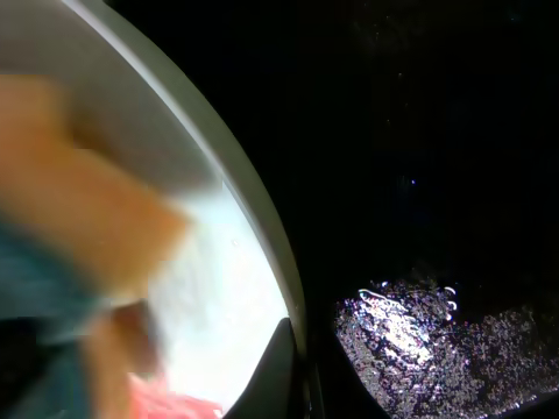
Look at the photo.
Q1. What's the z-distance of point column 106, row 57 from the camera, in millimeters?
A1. About 97 mm

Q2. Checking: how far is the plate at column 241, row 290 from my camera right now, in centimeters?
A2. About 10.7 cm

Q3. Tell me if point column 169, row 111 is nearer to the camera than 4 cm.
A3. No

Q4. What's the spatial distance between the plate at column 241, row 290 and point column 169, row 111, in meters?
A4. About 0.052 m

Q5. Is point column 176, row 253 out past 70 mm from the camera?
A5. Yes

